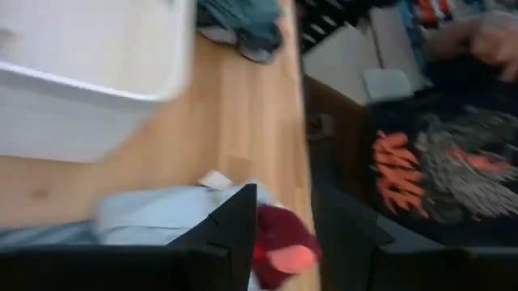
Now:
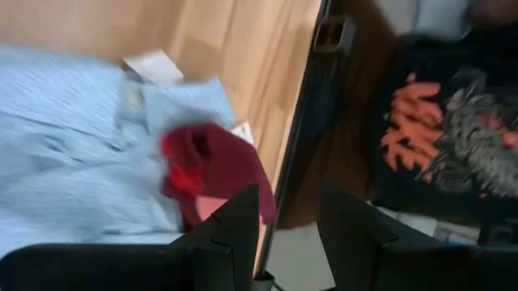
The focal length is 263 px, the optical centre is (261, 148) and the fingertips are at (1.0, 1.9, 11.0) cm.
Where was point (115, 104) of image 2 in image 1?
[205, 209]
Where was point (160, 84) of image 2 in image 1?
[223, 189]
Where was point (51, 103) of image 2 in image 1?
[174, 215]
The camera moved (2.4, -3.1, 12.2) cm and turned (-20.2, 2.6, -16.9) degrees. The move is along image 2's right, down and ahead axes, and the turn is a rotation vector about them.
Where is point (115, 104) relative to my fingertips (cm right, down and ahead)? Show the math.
Match in image 1: (205, 209)
Lens distortion: small
Without the rotation = (205, 209) rotated by (20.2, -2.6, 16.9) degrees = (191, 96)
Disparity in x = 191 - 115 = 76 px
Pixels from centre = 191 - 261 = -70 px
Depth = (focal length × move right - pixels from centre × move ahead) / disparity = (263 × 2.4 - (-70) × 12.2) / 76 = (631.2 - (-854)) / 76 = 1485.2 / 76 = 19.5 cm
Right of the camera = (x - centre x) × depth / focal length = (115 - 261) × 19.5 / 263 = -10.8 cm
Down from the camera = (y - centre y) × depth / focal length = (104 - 148) × 19.5 / 263 = -3.3 cm
Offset = (right, down, depth) - fingertips = (-10.8, -3.3, 19.5) - (1.0, 1.9, 11.0) = (-11.8, -5.2, 8.5) cm
Is that point where the fingertips would close? no
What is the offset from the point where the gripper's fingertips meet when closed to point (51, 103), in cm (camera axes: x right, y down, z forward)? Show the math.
Match in image 1: (174, 215)
Lens distortion: small
Without the rotation = (174, 215) rotated by (20.2, -2.6, 16.9) degrees = (159, 92)
Disparity in x = 159 - 51 = 108 px
Pixels from centre = 159 - 261 = -102 px
Depth = (focal length × move right - pixels from centre × move ahead) / disparity = (263 × 2.4 - (-102) × 12.2) / 108 = (631.2 - (-1244.4)) / 108 = 1875.6 / 108 = 17.4 cm
Right of the camera ≈ -14.1 cm
Down from the camera ≈ -3.0 cm
Offset = (right, down, depth) - fingertips = (-14.1, -3.0, 17.4) - (1.0, 1.9, 11.0) = (-15.1, -4.9, 6.4) cm
Is that point where the fingertips would close? no
